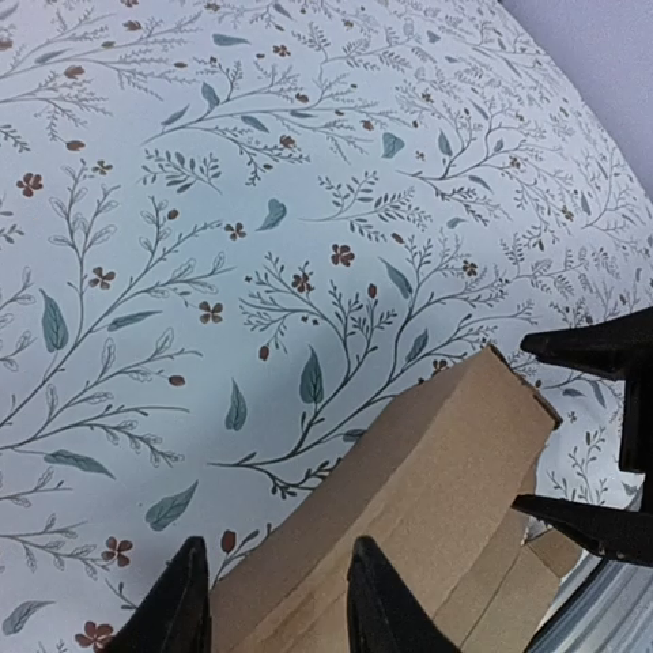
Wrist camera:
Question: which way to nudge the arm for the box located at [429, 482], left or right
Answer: right

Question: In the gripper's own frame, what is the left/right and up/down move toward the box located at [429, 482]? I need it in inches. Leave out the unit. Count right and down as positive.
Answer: [2.0, 1.1]

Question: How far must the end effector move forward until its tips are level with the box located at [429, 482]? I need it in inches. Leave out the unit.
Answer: 2.0

